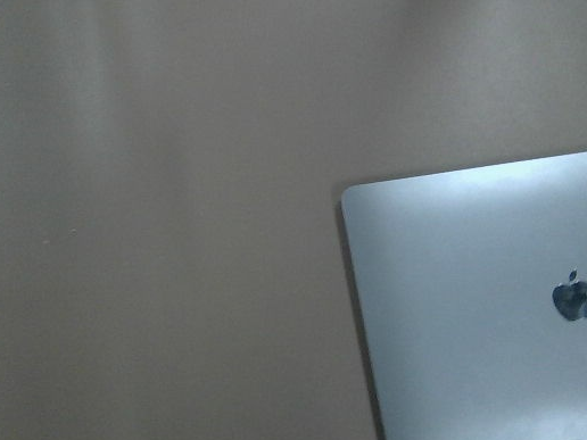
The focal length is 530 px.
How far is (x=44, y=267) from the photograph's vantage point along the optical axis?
1.371 ft

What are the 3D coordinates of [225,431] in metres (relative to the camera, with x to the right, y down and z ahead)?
(-0.049, 0.154, 0.384)

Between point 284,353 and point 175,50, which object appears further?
point 175,50

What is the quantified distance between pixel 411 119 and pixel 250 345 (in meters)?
0.217

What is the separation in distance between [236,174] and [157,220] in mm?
71

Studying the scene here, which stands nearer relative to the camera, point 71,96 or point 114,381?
point 114,381

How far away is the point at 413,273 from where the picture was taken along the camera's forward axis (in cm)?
39.0

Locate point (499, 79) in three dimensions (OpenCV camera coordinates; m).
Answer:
(0.168, -0.115, 0.428)

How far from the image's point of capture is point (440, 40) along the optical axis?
0.438 meters

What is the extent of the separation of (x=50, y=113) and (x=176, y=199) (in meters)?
0.131

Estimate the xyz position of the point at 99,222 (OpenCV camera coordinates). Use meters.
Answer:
(-0.152, 0.002, 0.423)

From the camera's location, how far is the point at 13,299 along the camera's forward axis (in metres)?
0.414

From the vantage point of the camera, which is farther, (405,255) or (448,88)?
(448,88)

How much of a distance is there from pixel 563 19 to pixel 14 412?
533mm

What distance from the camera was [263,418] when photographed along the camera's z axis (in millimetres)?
384

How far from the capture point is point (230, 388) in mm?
390

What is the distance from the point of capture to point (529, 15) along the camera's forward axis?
17.23 inches

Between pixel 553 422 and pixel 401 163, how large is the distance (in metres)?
0.219

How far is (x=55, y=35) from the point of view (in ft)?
1.506

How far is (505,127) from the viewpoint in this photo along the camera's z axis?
41.9cm

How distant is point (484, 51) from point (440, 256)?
0.178 meters

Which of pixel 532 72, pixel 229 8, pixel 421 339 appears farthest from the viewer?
pixel 229 8

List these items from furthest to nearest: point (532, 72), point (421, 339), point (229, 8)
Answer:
1. point (229, 8)
2. point (532, 72)
3. point (421, 339)
